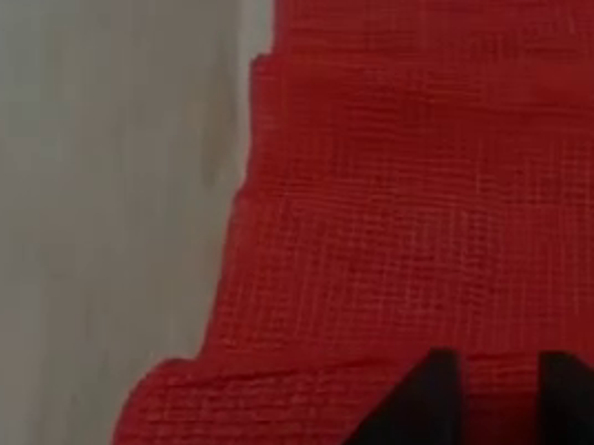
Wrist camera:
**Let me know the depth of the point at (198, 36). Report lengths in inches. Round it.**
8 in.

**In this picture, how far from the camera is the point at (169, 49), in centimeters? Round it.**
20 cm.

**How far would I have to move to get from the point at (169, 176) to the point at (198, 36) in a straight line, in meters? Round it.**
0.04 m.

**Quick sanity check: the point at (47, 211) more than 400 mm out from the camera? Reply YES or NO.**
NO.

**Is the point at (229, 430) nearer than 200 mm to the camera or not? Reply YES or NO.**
YES.

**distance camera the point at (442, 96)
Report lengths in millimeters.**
163 mm.

